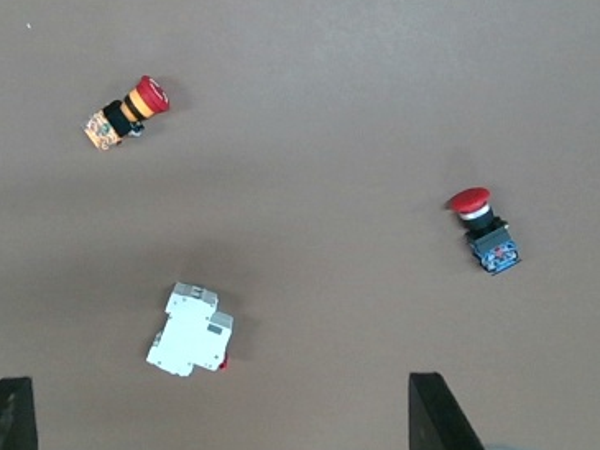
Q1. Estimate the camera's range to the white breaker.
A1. Maybe 23.5in.

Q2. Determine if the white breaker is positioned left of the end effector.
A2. Yes.

